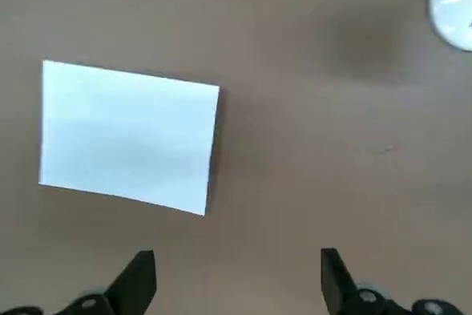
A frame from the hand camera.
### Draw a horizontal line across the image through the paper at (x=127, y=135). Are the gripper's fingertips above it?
no

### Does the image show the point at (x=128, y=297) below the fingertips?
yes

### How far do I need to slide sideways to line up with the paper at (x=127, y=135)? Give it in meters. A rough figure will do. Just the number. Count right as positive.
-0.20

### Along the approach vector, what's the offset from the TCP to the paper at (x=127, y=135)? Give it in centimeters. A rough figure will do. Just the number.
35

